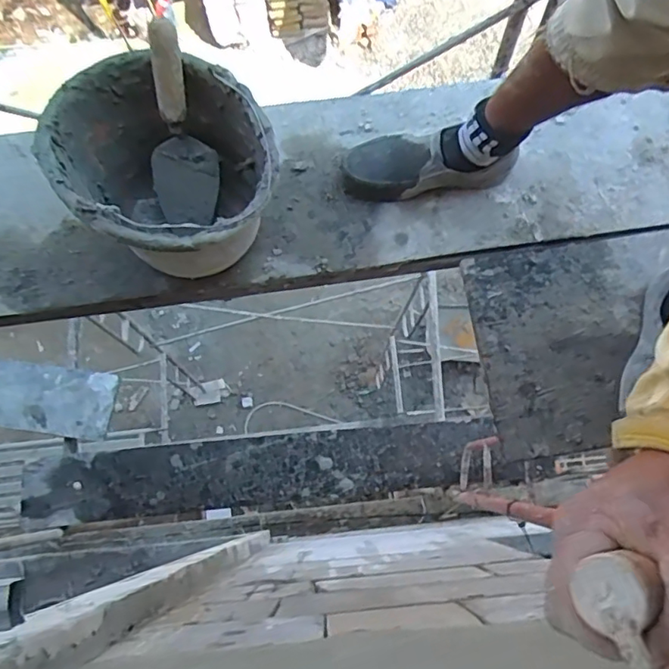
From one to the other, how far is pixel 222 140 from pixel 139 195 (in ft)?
0.506

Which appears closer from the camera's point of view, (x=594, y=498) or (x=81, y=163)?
(x=594, y=498)

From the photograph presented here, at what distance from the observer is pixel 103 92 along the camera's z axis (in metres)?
0.738

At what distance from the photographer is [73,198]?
64.4 centimetres

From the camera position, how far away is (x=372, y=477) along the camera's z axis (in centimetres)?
248.9

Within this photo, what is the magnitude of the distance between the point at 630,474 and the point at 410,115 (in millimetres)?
766

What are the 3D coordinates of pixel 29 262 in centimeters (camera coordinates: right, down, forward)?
(-45.1, -10.7, 85.2)

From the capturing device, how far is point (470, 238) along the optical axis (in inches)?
33.47

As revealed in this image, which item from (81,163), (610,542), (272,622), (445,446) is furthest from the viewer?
(445,446)

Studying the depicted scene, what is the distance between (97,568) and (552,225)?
2.454 m

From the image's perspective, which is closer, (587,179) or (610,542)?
(610,542)

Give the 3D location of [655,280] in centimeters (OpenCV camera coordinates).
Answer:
(47.4, -8.0, 80.5)

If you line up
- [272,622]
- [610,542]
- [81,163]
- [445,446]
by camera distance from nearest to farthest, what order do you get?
[610,542], [81,163], [272,622], [445,446]

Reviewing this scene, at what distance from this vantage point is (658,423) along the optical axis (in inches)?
11.26

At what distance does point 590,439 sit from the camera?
2.530 feet

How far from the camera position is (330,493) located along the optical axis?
247.7cm

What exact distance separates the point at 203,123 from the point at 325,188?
0.647 ft

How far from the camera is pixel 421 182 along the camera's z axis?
82.3 cm

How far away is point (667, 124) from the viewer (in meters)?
0.890

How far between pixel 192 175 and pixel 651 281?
0.688 m

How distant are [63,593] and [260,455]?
966 millimetres

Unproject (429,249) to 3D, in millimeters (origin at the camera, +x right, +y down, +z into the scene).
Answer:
(146, -130, 850)
